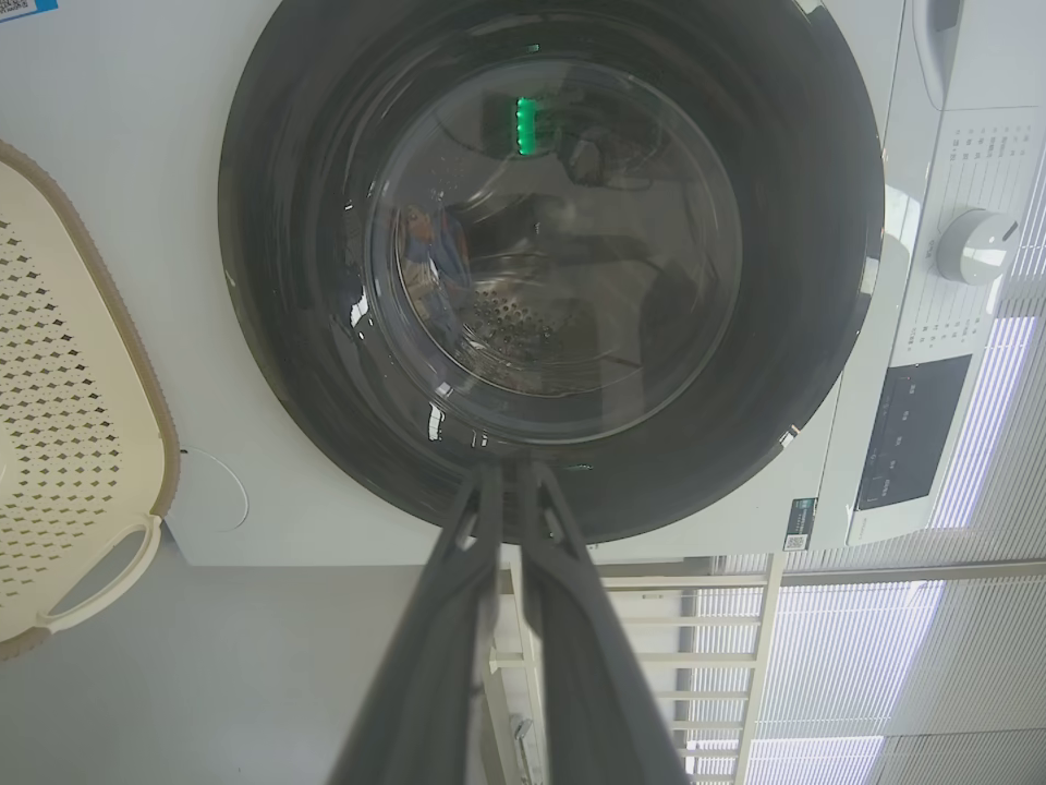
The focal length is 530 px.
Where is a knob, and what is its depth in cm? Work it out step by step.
Pixel: (976, 249)
Endpoints: (969, 284), (985, 210)
Span in the image = √((985 − 969)² + (284 − 210)²) = 76 px
Real span ≈ 5.4 cm
Distance = focal length × real span / span in the image = 530 × 5.4 / 76 = 37.7 cm
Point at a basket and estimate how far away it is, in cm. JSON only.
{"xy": [3, 459], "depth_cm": 41.0}
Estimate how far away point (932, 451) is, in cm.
47.4
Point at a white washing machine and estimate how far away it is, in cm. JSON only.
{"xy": [487, 227], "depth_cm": 41.4}
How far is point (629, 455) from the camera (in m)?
0.460
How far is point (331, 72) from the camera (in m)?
0.340
